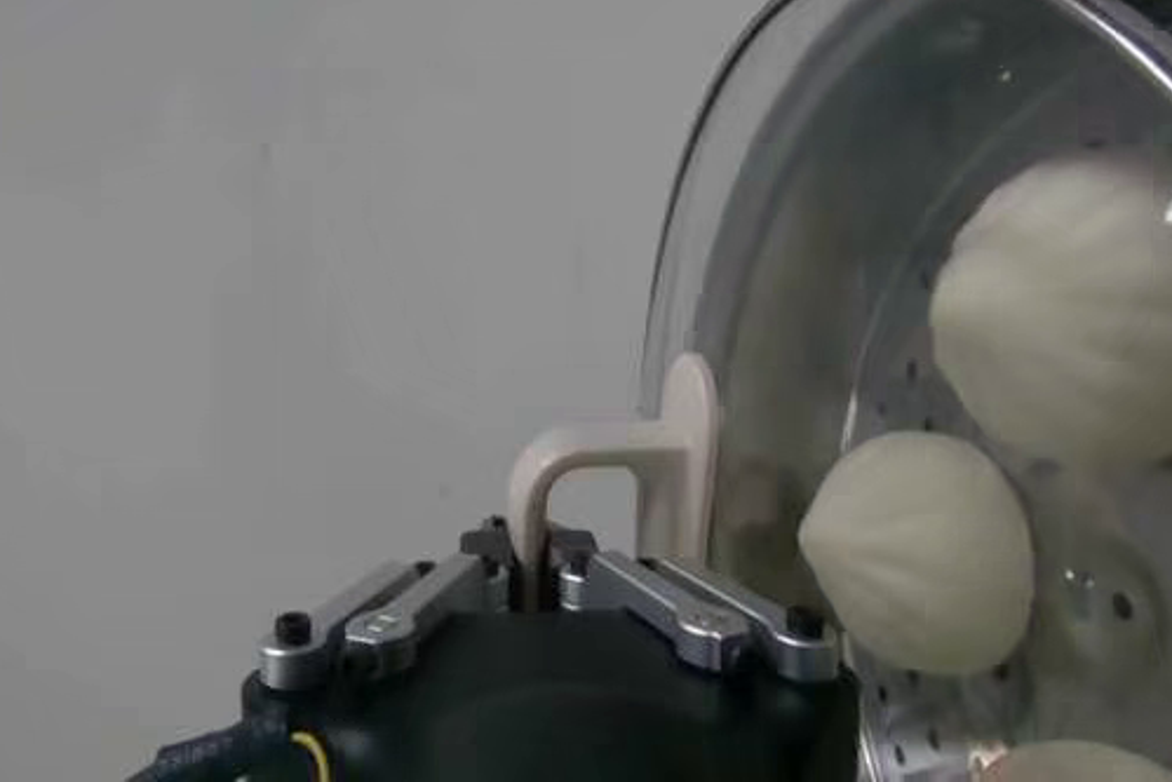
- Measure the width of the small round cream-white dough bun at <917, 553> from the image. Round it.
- 6 cm
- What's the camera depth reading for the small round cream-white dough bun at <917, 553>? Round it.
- 22 cm
